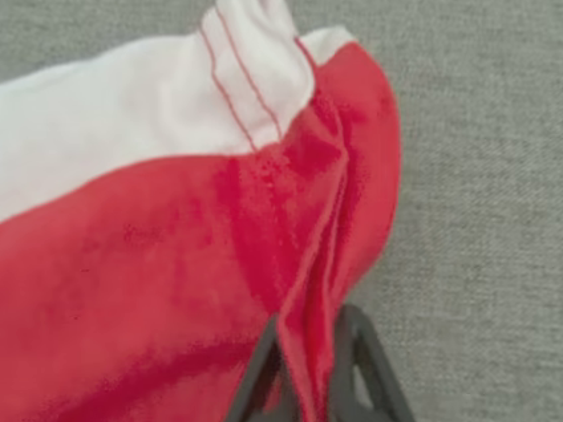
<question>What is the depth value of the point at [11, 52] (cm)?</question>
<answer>That's 18.6 cm.</answer>
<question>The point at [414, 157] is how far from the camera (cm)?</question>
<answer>16.2 cm from the camera.</answer>
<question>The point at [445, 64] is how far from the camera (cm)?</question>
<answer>18.0 cm, roughly.</answer>
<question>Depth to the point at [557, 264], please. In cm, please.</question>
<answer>14.5 cm or so.</answer>
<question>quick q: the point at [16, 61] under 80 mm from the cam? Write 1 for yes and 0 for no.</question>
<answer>0</answer>
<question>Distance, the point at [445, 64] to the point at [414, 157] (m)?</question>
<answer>Close to 0.034 m.</answer>
